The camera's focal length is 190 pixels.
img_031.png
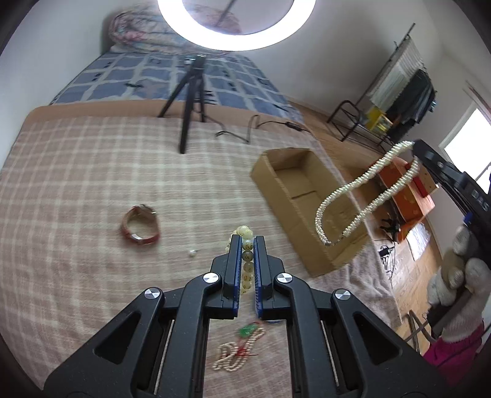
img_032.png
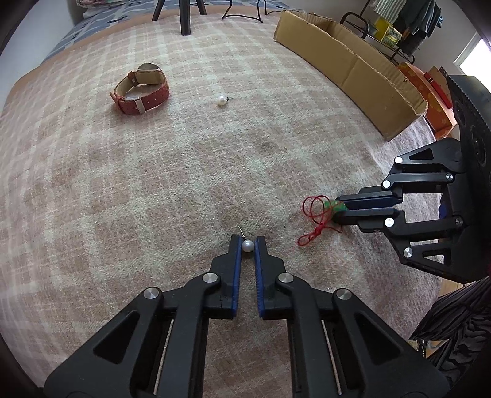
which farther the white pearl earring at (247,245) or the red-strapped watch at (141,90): the red-strapped watch
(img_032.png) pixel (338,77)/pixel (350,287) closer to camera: pixel (350,287)
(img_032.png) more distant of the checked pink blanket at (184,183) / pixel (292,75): pixel (292,75)
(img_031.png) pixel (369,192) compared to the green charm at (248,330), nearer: the green charm at (248,330)
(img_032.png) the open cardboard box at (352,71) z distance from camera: 17.7 centimeters
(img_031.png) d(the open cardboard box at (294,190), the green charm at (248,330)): 30.7 centimeters
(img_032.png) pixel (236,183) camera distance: 13.7 centimeters
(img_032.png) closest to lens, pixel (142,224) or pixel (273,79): pixel (142,224)
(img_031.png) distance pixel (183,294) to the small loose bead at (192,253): 20.4 centimeters
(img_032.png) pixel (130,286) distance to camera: 9.8 centimeters
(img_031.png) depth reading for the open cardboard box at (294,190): 42.2 centimeters
